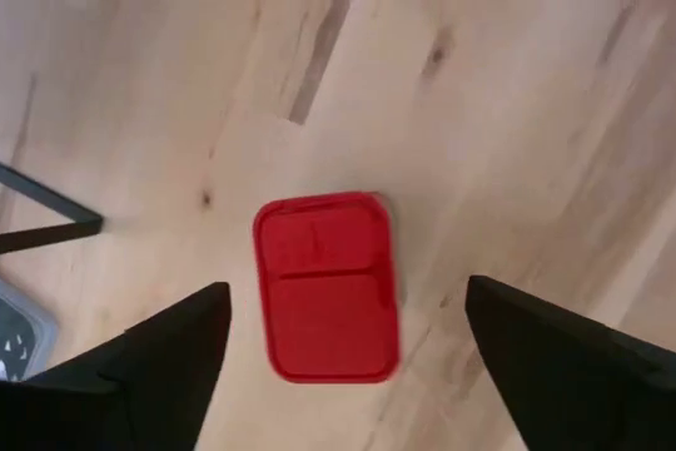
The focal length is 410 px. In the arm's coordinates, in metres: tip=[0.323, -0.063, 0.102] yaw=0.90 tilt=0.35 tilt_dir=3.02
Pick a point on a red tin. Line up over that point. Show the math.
Red tin: at (326, 287)
Spot straight below the gripper: (355, 283)
Gap right in the picture ≈ -0.010 m
Gap up in the picture ≈ -0.002 m
Picture right, in the arm's axes = (cos(yaw), sin(yaw)) = (cos(0.90), sin(0.90)) = (0.622, 0.783)
Picture up, in the arm's axes = (-sin(yaw), cos(yaw)) = (-0.783, 0.622)
Move = gap right × picture right + gap up × picture up = -0.010 × (0.622, 0.783) + (-0.002) × (-0.783, 0.622) = (-0.005, -0.009) m
Target = tip + move = (0.323, -0.063) + (-0.005, -0.009) = (0.318, -0.072) m
Length of the move = √((-0.005)² + (-0.009)²) = 0.010 m
Lined up before moving (within 0.02 m)? 0.010 < 0.02, so yes
